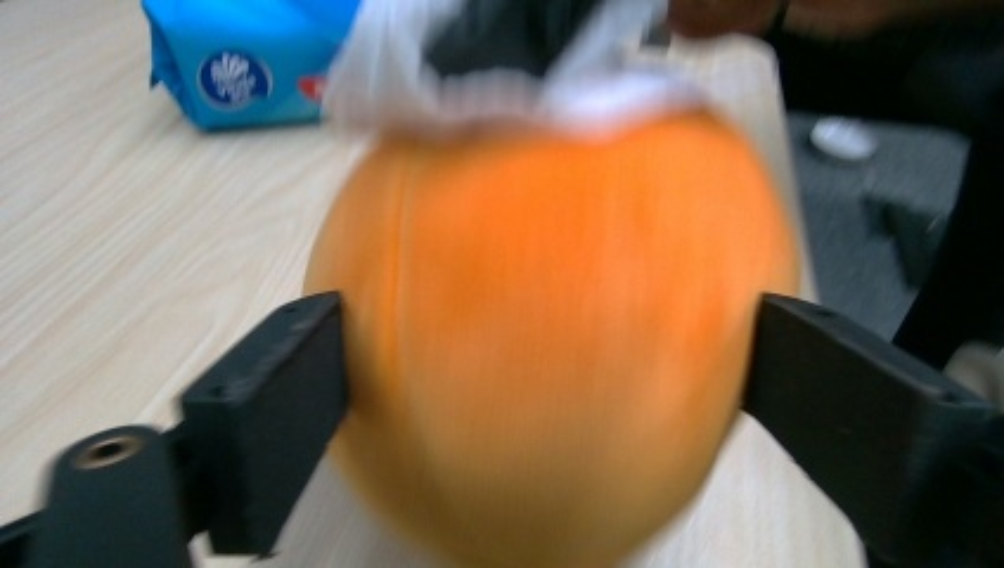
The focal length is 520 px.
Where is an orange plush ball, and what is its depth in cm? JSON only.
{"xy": [552, 263], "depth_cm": 7.8}
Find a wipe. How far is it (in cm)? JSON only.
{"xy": [597, 93], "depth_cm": 9.3}
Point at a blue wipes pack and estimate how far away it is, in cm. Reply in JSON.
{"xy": [245, 53], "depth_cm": 25.6}
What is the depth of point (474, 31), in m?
0.094
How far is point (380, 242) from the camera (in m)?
0.086
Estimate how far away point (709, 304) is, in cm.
8.3
